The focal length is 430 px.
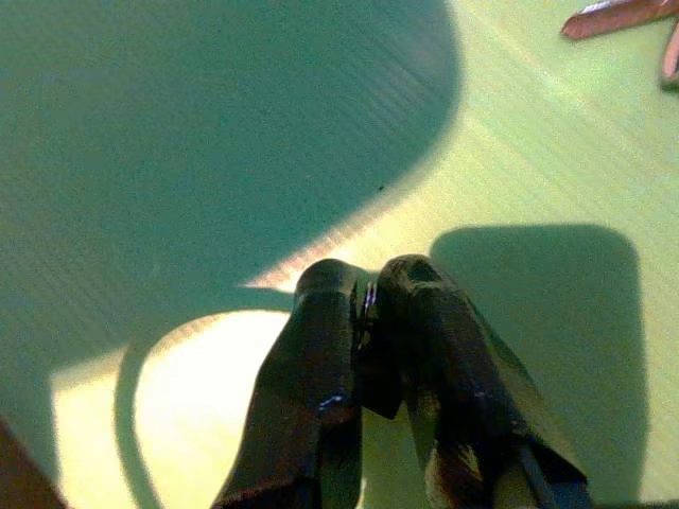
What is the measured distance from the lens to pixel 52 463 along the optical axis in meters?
0.107

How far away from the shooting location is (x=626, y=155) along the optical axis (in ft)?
0.367

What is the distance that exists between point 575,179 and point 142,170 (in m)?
0.118

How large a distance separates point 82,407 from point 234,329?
43 mm

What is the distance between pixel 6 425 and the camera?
4.29 inches

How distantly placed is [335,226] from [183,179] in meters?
0.045

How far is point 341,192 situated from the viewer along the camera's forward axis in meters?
0.117

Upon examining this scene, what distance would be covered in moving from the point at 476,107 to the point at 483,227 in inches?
1.32

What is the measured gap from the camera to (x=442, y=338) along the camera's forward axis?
67mm

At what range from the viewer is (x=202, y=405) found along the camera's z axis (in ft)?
0.350

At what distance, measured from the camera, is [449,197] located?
0.376 feet

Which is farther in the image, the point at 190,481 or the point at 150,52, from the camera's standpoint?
the point at 150,52

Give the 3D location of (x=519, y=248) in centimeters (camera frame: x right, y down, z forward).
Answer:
(4.6, 0.0, 11.1)

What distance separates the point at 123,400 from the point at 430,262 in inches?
3.33

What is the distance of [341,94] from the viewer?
0.121 meters

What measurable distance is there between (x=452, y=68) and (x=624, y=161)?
2.03 inches

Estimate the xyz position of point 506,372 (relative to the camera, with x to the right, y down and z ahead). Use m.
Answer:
(0.025, 0.018, 0.064)

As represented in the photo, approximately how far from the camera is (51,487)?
0.106 m

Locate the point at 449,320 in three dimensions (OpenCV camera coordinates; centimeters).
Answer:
(1.8, 1.1, 7.0)
